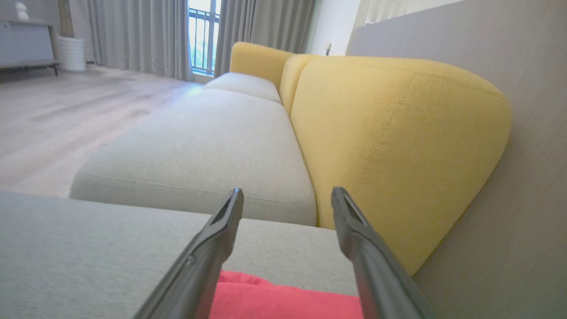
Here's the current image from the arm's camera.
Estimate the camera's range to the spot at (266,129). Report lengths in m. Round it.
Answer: 0.8 meters
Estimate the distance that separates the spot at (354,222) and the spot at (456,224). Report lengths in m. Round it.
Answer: 0.6 meters
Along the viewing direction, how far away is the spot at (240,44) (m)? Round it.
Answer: 2.4 meters
